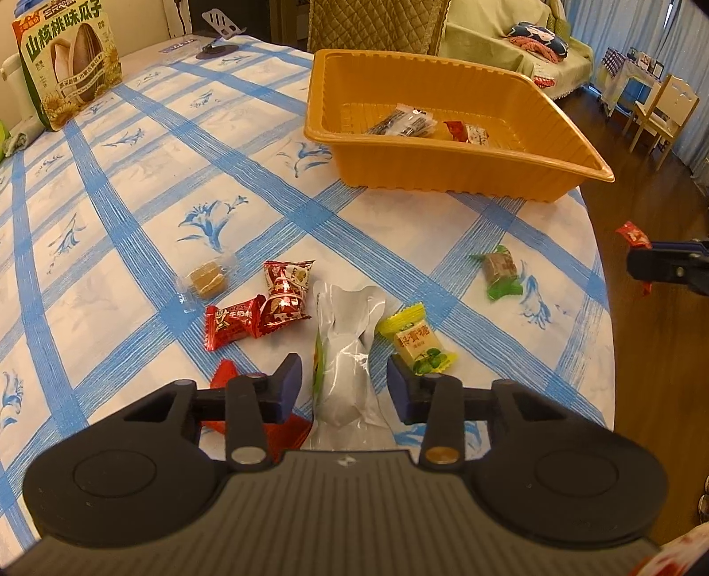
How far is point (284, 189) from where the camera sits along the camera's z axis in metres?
0.268

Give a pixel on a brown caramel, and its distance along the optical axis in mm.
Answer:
(206, 277), 206 mm

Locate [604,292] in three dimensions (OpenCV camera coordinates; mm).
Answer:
(228, 11, 225)

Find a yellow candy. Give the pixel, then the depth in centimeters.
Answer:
[417, 346], 18.4 centimeters

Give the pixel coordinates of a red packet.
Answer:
[226,377]

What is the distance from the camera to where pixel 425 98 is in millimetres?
353

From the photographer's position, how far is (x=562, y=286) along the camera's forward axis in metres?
0.226

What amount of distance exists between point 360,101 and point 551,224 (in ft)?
0.840

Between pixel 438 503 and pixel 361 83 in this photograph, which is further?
pixel 361 83

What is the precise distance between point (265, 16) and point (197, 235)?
1.082 meters

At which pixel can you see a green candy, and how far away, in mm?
[501, 270], 213 mm

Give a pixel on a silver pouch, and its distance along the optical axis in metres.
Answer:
(348, 355), 0.167 metres

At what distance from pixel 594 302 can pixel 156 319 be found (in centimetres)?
33.8

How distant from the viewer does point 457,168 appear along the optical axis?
9.43 inches

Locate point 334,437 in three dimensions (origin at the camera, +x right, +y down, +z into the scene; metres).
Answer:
(-0.006, 0.078, 0.151)

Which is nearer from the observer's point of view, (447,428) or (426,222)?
(447,428)

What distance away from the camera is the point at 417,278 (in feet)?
0.733

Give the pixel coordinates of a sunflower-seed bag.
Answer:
(67, 58)

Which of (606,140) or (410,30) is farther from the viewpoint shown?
(606,140)

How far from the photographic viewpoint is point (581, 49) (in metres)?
2.381

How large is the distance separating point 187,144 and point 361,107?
0.671ft

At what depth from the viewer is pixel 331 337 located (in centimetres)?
17.2

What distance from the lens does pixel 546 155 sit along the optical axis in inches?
11.65
